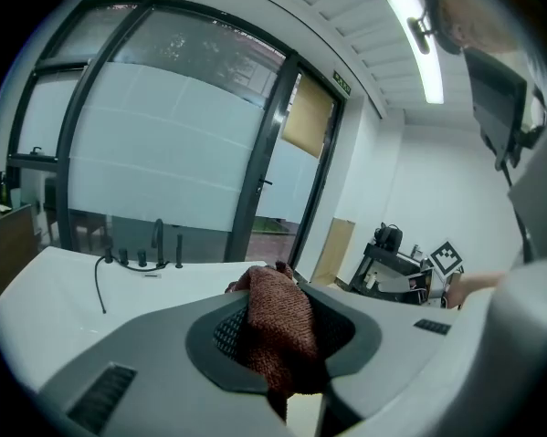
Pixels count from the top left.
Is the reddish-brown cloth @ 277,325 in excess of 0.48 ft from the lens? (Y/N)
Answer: N
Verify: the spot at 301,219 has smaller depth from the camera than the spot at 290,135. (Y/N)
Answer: N
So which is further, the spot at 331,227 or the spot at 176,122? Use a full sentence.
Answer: Given the spot at 331,227 and the spot at 176,122, the farther one from the lens is the spot at 331,227.
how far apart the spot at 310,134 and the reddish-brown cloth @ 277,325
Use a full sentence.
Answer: The vector from the spot at 310,134 to the reddish-brown cloth @ 277,325 has a length of 5.4 ft.
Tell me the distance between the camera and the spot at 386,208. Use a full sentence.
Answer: Seen from the camera, the spot at 386,208 lies at a depth of 4.8 ft.
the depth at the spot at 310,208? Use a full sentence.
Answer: The spot at 310,208 appears at a camera distance of 5.4 ft.
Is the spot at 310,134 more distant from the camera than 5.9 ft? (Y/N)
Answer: N
